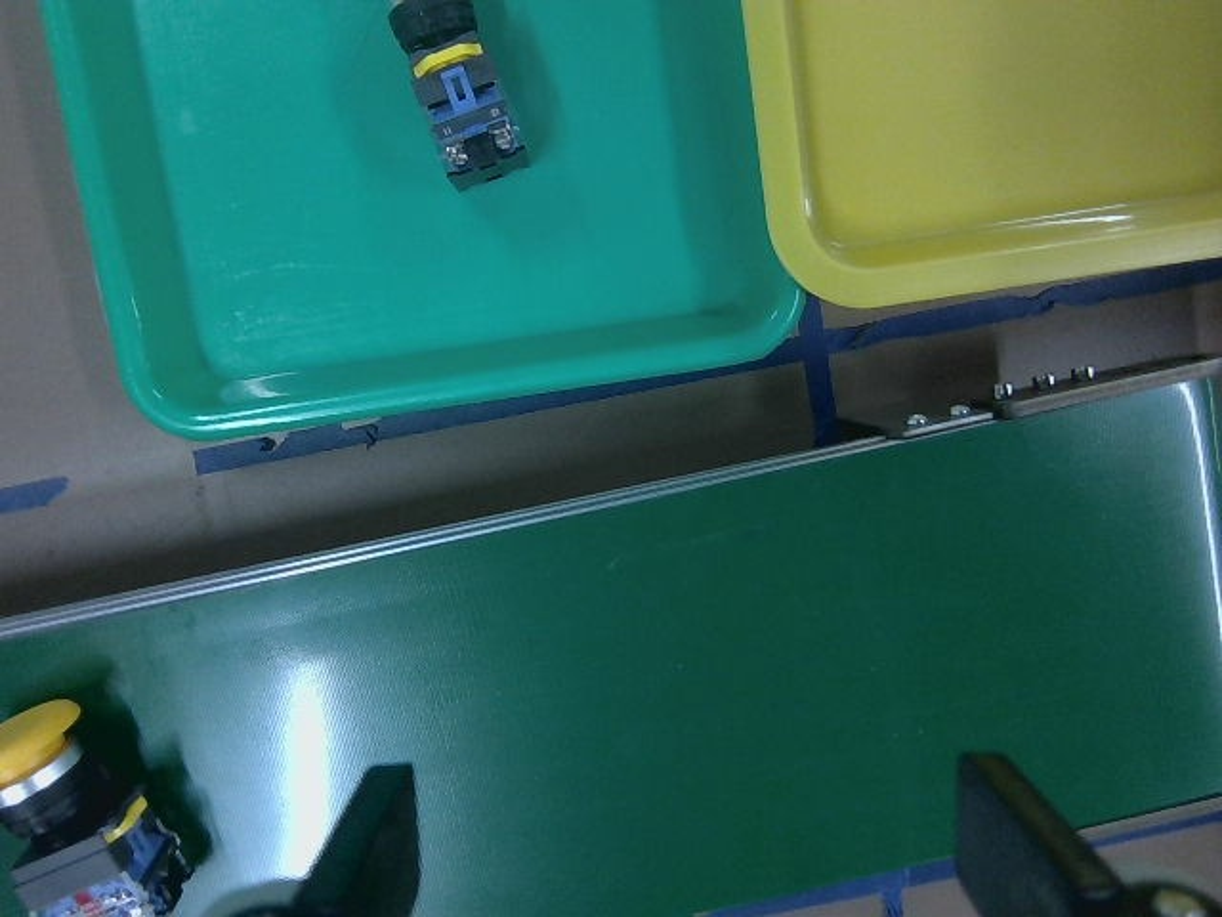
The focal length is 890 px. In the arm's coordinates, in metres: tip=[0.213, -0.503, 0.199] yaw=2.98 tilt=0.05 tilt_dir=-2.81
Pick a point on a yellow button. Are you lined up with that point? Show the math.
Yellow button: at (31, 736)
Going straight down, the gripper lands at: (634, 599)
Offset right in the picture ≈ -0.188 m
Offset up in the picture ≈ -0.034 m
Picture right, in the arm's axes = (cos(yaw), sin(yaw)) = (cos(2.98), sin(2.98)) = (-0.987, 0.161)
Picture up, in the arm's axes = (-sin(yaw), cos(yaw)) = (-0.161, -0.987)
Move = offset right · picture right + offset up · picture up = -0.188 · (-0.987, 0.161) + (-0.034) · (-0.161, -0.987) = (0.191, 0.003) m
New position = tip + move = (0.213, -0.503) + (0.191, 0.003) = (0.404, -0.500) m
Length of the move = √(0.191² + 0.003²) = 0.191 m
Lined up (within 0.02 m)? 0.191 ≥ 0.02, so no
